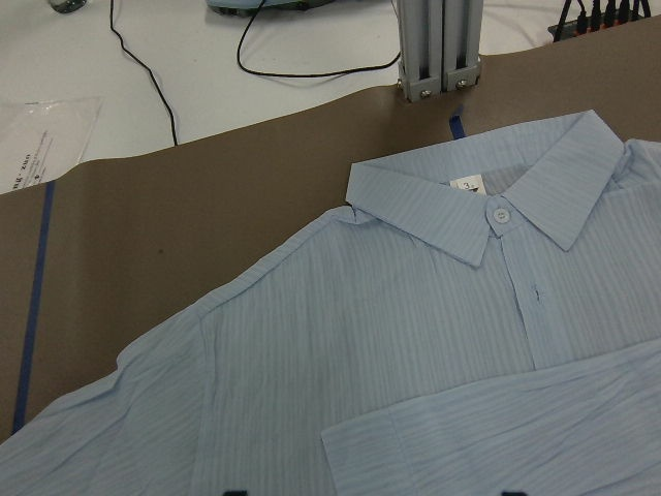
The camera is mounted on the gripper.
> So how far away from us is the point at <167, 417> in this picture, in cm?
35.5 centimeters
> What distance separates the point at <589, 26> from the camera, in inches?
21.0 inches
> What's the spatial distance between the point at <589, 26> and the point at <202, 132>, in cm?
47.7 centimeters
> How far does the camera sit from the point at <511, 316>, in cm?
33.8 centimeters
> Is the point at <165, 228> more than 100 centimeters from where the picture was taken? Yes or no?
no
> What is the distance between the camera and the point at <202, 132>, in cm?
62.7 centimeters
